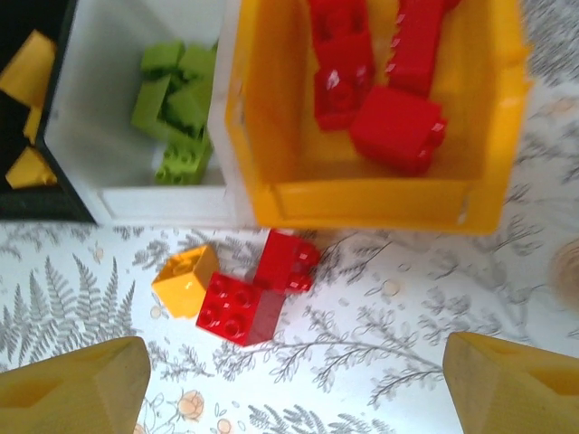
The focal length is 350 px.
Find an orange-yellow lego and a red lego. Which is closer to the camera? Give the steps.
Orange-yellow lego: at (179, 285), depth: about 21.2 cm
Red lego: at (240, 312), depth: about 18.5 cm
Compare the depths: 18.5 < 21.2
Closer to the camera: red lego
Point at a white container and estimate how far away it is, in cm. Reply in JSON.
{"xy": [107, 158], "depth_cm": 23.3}
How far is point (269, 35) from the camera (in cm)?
18.4
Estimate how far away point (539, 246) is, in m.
0.179
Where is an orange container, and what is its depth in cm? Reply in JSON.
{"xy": [268, 92], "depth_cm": 18.5}
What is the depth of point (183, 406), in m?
0.224
